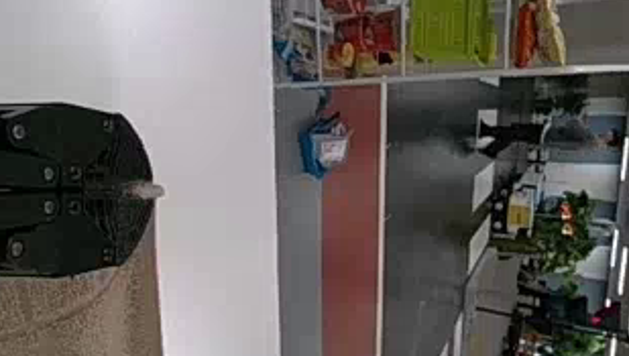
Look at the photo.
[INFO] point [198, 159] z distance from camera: 0.36 metres.
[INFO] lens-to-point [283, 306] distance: 2.08 metres.
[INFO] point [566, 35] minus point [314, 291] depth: -0.66 metres.
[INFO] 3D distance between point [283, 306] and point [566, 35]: 1.63 metres.
